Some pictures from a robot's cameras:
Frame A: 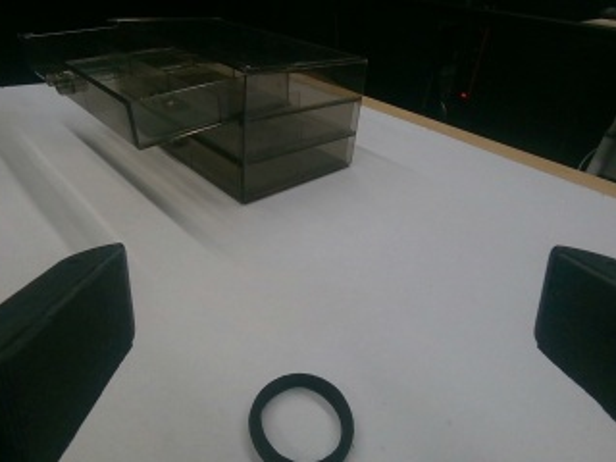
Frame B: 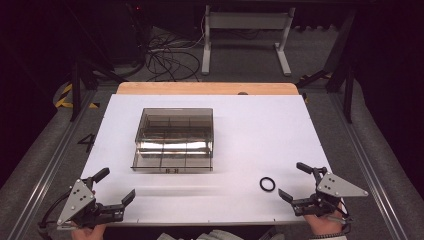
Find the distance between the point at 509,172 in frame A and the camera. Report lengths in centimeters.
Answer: roughly 45.4 cm
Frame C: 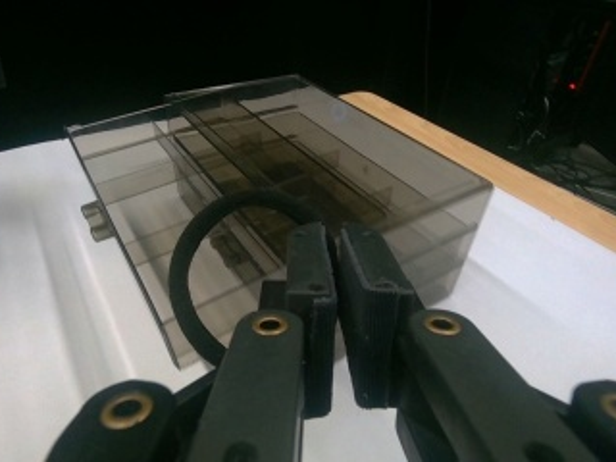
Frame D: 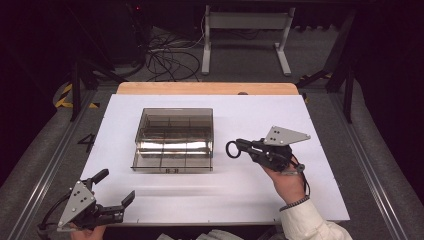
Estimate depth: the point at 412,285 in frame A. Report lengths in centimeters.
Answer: roughly 28.0 cm
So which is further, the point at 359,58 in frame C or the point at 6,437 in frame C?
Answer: the point at 359,58 in frame C
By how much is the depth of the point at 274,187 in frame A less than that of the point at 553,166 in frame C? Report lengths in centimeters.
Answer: 166.8 cm
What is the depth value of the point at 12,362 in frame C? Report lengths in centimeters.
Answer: roughly 26.0 cm
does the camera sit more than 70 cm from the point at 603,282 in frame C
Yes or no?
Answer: no
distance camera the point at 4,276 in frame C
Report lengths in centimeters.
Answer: roughly 31.8 cm
